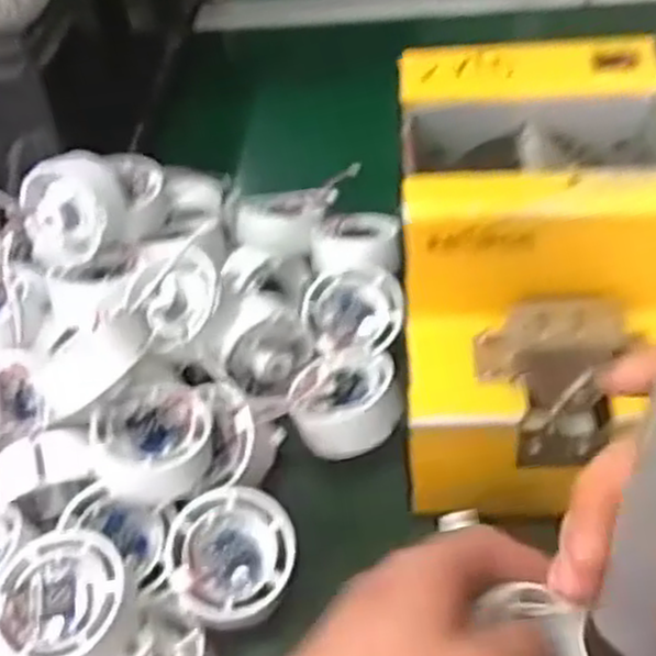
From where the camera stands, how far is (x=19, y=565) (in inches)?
13.93

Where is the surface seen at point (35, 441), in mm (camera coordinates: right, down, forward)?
(-136, 52, 398)

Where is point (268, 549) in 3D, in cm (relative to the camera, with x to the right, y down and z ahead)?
(-2.6, 9.6, 37.4)

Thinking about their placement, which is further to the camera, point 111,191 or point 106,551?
point 111,191

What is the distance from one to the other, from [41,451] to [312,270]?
0.610 ft

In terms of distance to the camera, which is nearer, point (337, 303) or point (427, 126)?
point (427, 126)

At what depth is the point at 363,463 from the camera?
47.6 cm

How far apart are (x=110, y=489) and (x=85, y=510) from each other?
1.5 centimetres

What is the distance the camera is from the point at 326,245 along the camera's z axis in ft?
1.68

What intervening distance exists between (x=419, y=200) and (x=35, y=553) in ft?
0.70

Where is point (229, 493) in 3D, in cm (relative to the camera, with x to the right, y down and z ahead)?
(-4.4, 7.3, 38.2)

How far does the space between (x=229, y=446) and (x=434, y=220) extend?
0.15m

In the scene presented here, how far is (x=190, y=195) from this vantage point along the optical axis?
0.52 meters

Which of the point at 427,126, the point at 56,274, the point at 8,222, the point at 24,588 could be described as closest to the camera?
the point at 24,588

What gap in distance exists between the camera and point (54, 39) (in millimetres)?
465

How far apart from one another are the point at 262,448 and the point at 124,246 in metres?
0.16

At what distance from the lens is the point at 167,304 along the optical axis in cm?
42.6

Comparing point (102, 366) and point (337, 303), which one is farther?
point (337, 303)

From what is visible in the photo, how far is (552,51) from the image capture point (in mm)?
407

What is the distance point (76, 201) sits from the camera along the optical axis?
1.495 feet

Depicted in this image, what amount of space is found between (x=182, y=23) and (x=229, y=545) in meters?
0.56

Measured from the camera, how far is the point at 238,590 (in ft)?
1.20

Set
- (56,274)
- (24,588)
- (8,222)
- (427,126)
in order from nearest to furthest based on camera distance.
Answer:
1. (24,588)
2. (427,126)
3. (56,274)
4. (8,222)
